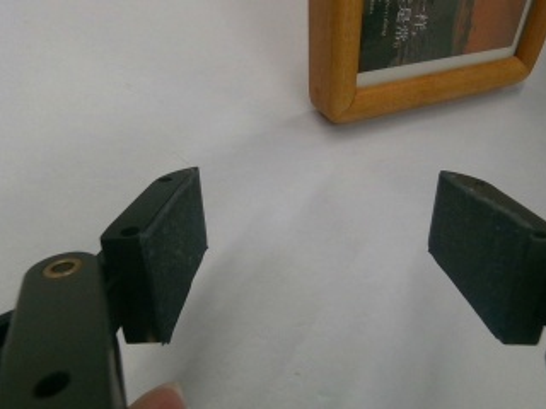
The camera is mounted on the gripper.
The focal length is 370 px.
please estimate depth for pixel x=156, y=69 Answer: 17.6 cm.
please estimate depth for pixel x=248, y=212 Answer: 14.3 cm.
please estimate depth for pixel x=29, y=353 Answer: 5.3 cm.
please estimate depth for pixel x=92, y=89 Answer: 16.6 cm.
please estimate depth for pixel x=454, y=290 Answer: 13.4 cm.
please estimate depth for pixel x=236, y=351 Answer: 11.7 cm.
